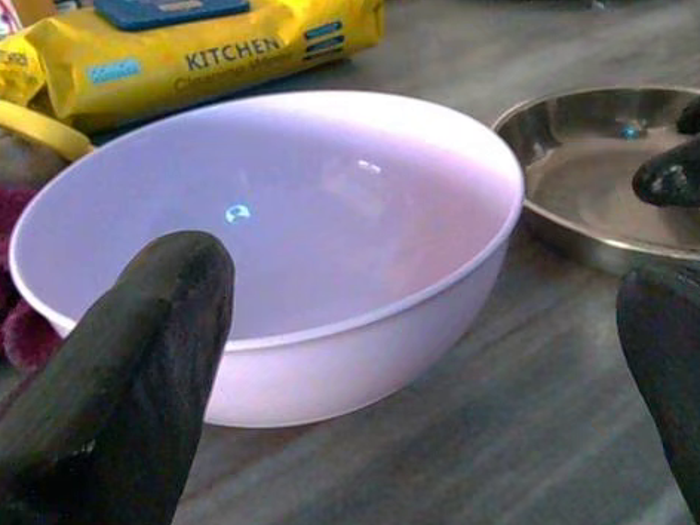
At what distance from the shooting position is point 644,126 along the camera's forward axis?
28.3 cm

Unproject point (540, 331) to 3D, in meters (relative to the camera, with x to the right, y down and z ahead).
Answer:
(0.064, 0.023, 0.200)

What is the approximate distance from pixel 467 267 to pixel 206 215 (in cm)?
12.4

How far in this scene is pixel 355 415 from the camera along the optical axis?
0.180 m

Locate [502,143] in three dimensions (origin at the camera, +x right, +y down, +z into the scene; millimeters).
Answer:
(48, -38, 185)

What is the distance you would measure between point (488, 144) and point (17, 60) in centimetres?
28.7

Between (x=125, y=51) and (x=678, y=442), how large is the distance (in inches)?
13.64

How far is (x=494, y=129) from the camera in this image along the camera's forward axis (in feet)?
0.879

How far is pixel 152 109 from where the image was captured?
0.362 meters

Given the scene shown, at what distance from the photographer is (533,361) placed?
0.623ft

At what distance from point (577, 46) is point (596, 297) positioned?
0.313m

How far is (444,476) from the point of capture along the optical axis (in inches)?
6.30

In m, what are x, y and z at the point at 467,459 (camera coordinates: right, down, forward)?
(0.032, 0.053, 0.164)

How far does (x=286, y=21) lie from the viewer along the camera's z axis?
1.281 feet

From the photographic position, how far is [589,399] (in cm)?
17.5

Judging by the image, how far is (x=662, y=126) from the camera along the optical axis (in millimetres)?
281

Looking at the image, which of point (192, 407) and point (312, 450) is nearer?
point (192, 407)

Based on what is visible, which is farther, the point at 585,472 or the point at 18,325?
the point at 18,325

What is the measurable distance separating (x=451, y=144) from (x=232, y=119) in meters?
0.088

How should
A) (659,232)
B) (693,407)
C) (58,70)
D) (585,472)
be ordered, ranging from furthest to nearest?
1. (58,70)
2. (659,232)
3. (585,472)
4. (693,407)

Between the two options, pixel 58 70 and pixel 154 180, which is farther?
pixel 58 70

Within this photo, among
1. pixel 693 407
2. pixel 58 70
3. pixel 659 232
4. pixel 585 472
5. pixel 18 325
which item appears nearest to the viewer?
pixel 693 407

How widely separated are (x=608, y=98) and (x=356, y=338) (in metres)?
0.231
